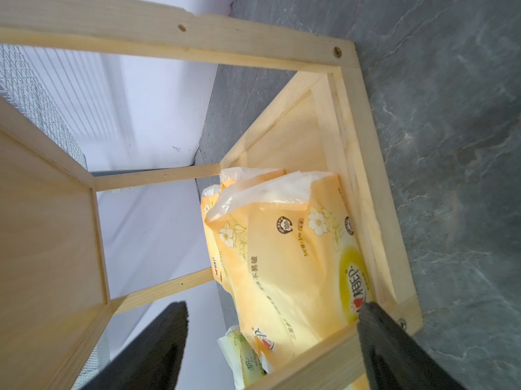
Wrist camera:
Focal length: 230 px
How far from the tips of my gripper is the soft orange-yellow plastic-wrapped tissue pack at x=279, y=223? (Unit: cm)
About 5.2 cm.
